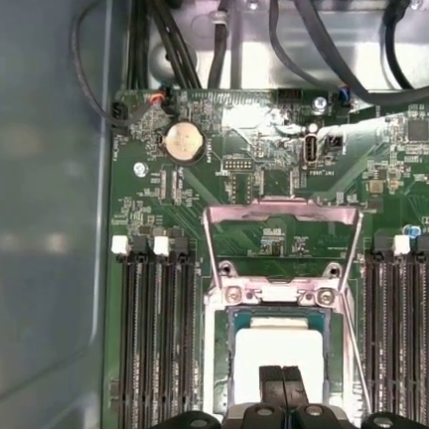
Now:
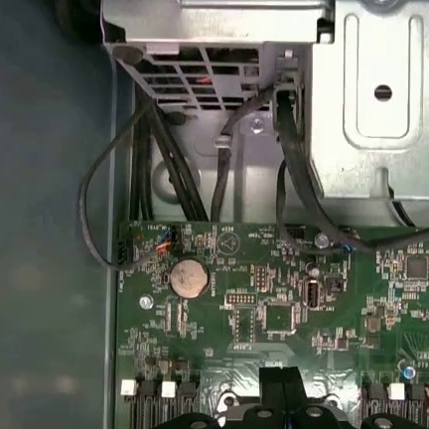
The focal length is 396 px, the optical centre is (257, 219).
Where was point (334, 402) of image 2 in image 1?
[335, 272]
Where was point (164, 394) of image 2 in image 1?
[157, 251]
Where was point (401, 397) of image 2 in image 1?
[406, 250]
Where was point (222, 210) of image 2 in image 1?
[219, 84]
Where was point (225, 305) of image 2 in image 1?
[222, 171]
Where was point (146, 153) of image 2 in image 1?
[143, 33]
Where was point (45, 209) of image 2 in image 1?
[34, 7]
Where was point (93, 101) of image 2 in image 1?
out of view
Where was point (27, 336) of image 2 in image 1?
[11, 118]
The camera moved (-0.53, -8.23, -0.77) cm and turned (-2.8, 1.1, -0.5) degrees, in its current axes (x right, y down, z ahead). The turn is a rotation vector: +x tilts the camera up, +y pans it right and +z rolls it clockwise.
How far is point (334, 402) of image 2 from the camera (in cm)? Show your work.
In image 1: (335, 272)
Lens distortion: small
Without the rotation = (335, 272) rotated by (2.8, -1.1, 0.5) degrees = (326, 253)
Disparity in y = 253 - 402 = -149 px
Pixels from centre = 253 - 219 = 34 px
Depth = (focal length × move down - pixels from centre × move ahead) / disparity = (396 × (-8.23) - 34 × (-0.77)) / (-149) = (-3259.08 - (-26.18)) / (-149) = -3232.9 / (-149) = 21.7 cm
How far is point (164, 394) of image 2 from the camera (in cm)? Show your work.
In image 1: (157, 251)
Lens distortion: small
Without the rotation = (157, 251) rotated by (2.8, -1.1, 0.5) degrees = (149, 231)
Disparity in y = 231 - 394 = -163 px
Pixels from centre = 231 - 219 = 12 px
Depth = (focal length × move down - pixels from centre × move ahead) / disparity = (396 × (-8.23) - 12 × (-0.77)) / (-163) = (-3259.08 - (-9.24)) / (-163) = -3249.84 / (-163) = 19.9 cm
